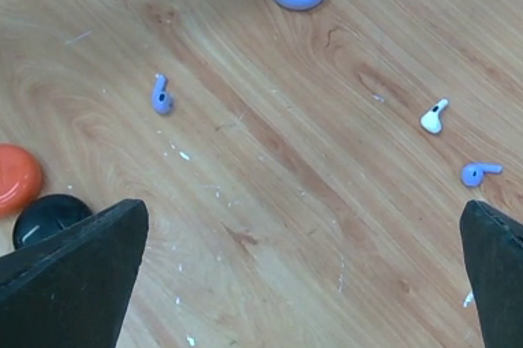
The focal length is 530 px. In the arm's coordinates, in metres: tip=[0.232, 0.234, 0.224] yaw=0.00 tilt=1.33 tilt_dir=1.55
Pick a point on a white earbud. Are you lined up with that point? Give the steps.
White earbud: at (430, 122)
Going straight down, the gripper lands at: (277, 323)
Gap right in the image ≈ 0.108 m
Gap up in the image ≈ 0.145 m
Image right, in the arm's axes = (cos(yaw), sin(yaw)) = (cos(0.00), sin(0.00)) = (1.000, 0.000)
Image up, in the arm's axes = (-sin(yaw), cos(yaw)) = (0.000, 1.000)
Move = gap right * image right + gap up * image up = 0.108 * (1.000, 0.000) + 0.145 * (0.000, 1.000) = (0.108, 0.145) m
Target = tip + move = (0.232, 0.234) + (0.108, 0.145) = (0.340, 0.379) m
Length of the move = sqrt(0.108^2 + 0.145^2) = 0.181 m
Lined up (within 0.02 m)? 0.181 >= 0.02, so no
